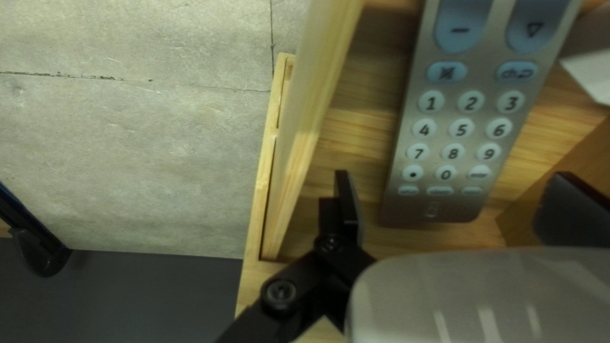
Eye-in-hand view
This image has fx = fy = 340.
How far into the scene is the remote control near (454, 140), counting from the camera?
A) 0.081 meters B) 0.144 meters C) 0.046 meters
B
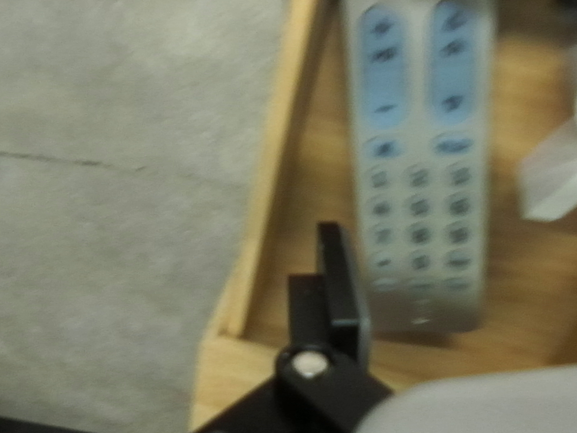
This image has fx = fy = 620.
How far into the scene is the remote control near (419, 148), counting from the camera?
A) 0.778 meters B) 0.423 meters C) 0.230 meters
C
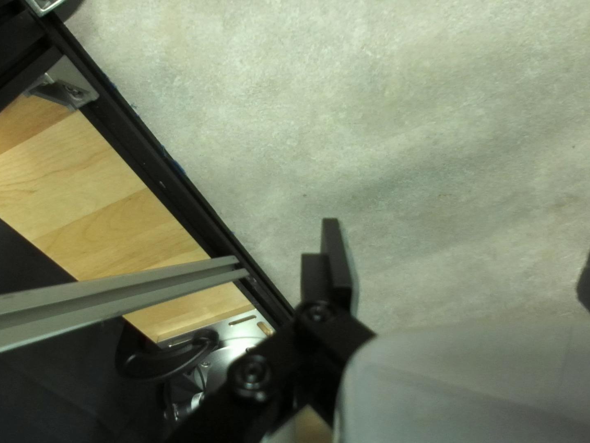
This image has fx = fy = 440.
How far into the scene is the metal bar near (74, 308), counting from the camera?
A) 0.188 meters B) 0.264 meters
A
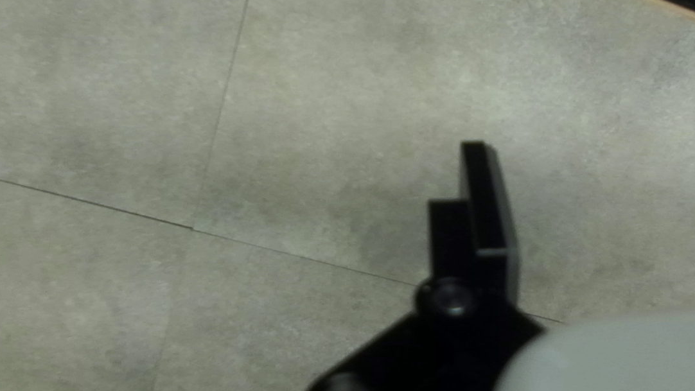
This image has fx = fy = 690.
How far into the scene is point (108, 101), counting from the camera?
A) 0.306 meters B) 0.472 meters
A
